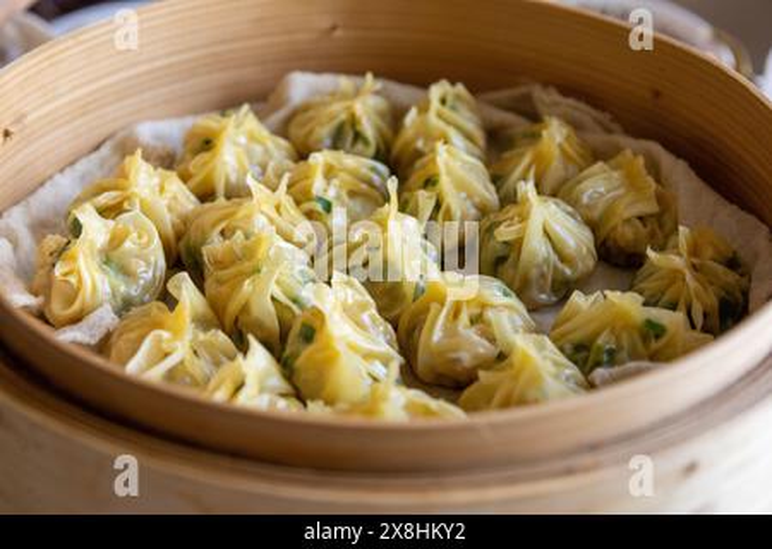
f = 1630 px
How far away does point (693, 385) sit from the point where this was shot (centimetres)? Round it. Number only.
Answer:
46
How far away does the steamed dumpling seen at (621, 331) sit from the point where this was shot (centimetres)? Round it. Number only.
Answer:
51
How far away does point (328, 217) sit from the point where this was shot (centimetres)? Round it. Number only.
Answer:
57
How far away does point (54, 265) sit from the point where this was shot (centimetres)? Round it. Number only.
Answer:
54
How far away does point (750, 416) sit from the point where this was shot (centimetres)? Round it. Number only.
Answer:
46
